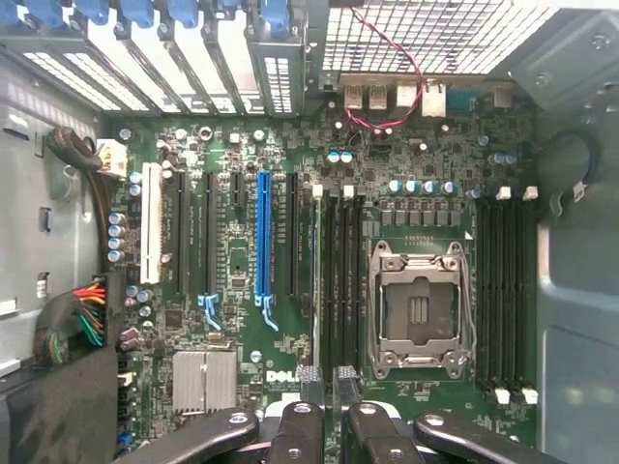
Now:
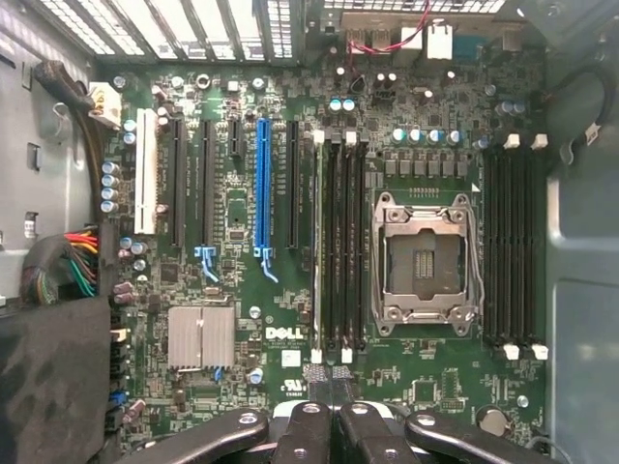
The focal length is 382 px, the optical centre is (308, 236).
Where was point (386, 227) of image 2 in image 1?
[382, 276]
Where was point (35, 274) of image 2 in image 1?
[47, 335]
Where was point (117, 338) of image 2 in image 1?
[124, 383]
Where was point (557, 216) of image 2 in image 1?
[547, 263]
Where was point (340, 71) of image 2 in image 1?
[338, 125]
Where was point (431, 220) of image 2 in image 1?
[426, 269]
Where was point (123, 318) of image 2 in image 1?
[129, 363]
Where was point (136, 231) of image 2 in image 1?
[142, 281]
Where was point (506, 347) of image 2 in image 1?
[497, 391]
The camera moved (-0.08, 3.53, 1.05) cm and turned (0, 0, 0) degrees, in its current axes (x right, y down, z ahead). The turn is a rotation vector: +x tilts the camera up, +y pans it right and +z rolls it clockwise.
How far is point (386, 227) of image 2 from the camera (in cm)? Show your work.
In image 1: (382, 276)
Lens distortion: small
Without the rotation = (382, 276) rotated by (0, 0, 0) degrees = (382, 276)
Disparity in y = 276 - 227 = 49 px
Pixels from centre = 276 - 236 = 40 px
Depth = (focal length · move down - pixels from centre · move ahead) / disparity = (382 · 3.53 - 40 · 1.05) / 49 = (1348.46 - 42) / 49 = 1306.46 / 49 = 26.7 cm
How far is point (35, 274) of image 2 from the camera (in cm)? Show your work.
In image 1: (47, 335)
Lens distortion: small
Without the rotation = (47, 335) rotated by (0, 0, 0) degrees = (47, 335)
Disparity in y = 335 - 274 = 61 px
Pixels from centre = 335 - 236 = 99 px
Depth = (focal length · move down - pixels from centre · move ahead) / disparity = (382 · 3.53 - 99 · 1.05) / 61 = (1348.46 - 103.95) / 61 = 1244.51 / 61 = 20.4 cm
